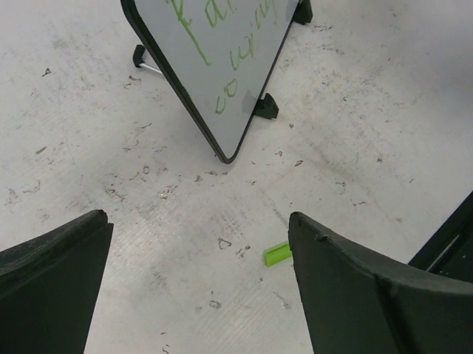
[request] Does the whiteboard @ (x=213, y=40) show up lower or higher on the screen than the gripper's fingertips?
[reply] higher
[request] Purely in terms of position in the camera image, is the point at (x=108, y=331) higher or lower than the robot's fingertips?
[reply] lower
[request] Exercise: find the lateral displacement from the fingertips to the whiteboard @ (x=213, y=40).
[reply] 0.7 centimetres right
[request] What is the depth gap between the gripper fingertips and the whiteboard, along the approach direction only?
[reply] roughly 14.3 centimetres
